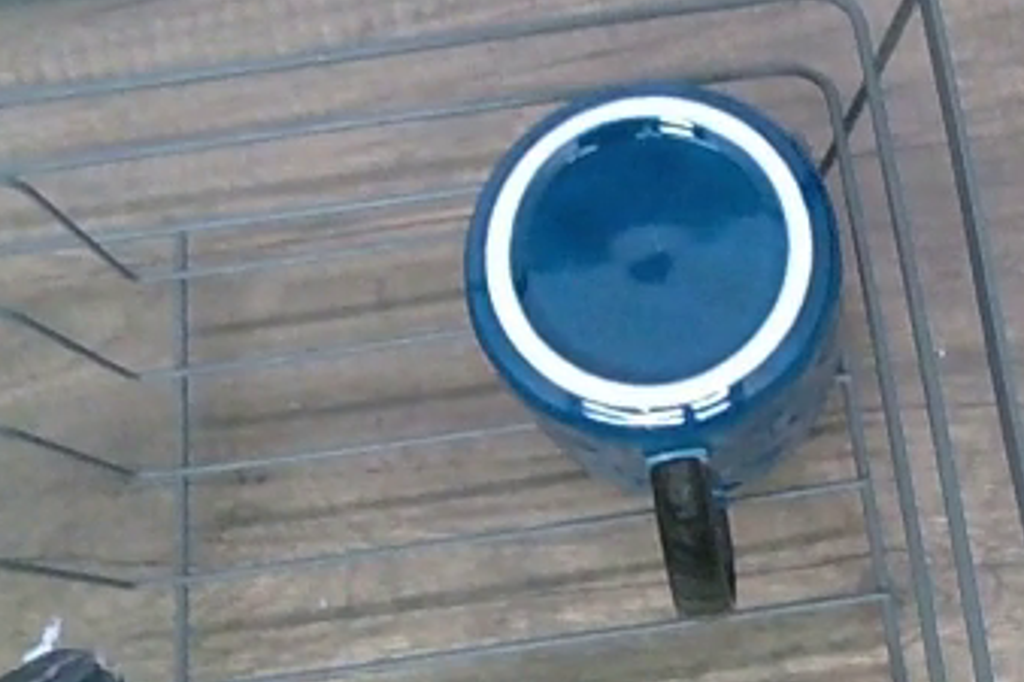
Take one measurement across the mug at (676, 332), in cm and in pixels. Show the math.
Actual size ≈ 7.6 cm
Endpoints: (549, 431), (832, 213)
Size in the image = √((832 - 549)² + (431 - 213)²) = 357 px
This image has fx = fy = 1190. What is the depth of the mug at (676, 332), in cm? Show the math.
Distance = focal length · actual size / size in the image = 1190 · 7.6 / 357 = 25.3 cm
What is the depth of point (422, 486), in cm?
35.0
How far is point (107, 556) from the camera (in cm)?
34.8
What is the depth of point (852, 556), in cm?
33.8
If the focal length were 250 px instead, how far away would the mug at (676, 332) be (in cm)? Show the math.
Distance = focal length · actual size / size in the image = 250 · 7.6 / 357 = 5.3 cm
